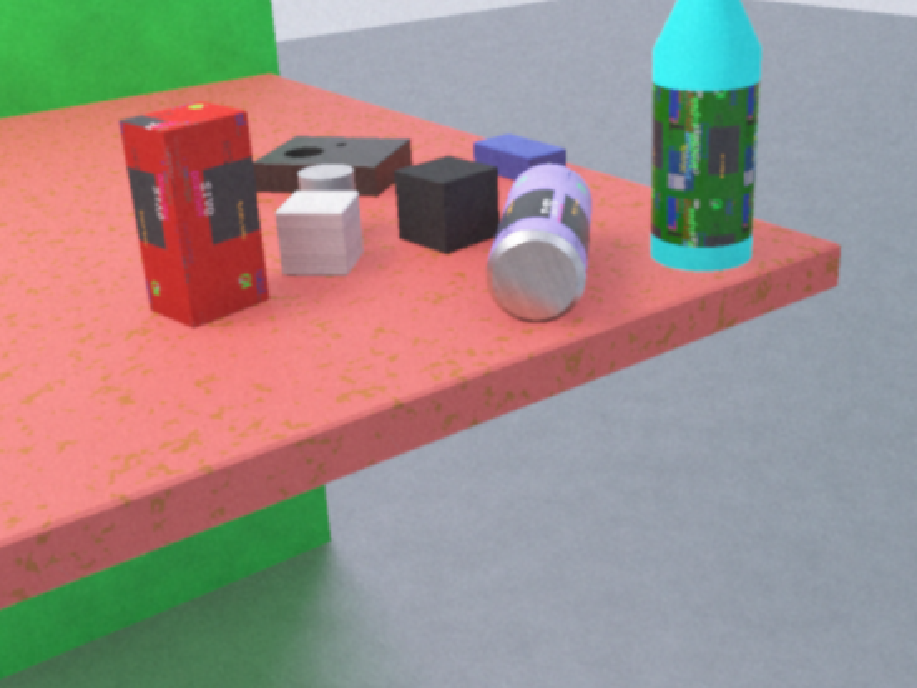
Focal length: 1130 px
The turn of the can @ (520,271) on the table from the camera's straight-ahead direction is 9°.
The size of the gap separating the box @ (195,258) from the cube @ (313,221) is 3 cm.
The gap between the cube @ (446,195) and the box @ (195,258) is 12 cm.
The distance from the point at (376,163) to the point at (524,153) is 11 cm.
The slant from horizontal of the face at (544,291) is 90°.
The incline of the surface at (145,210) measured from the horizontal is 90°.
